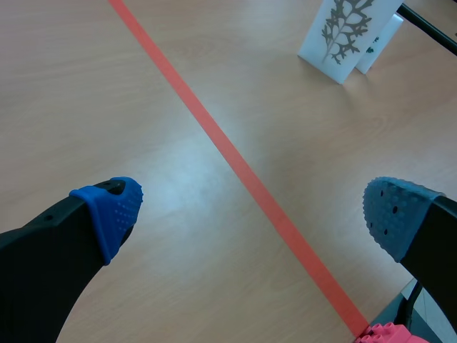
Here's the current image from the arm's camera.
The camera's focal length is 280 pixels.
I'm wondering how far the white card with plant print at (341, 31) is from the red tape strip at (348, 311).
0.365 metres

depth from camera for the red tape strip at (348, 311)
0.262 metres

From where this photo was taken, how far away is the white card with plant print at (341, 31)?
0.399 metres

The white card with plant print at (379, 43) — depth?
0.439 metres

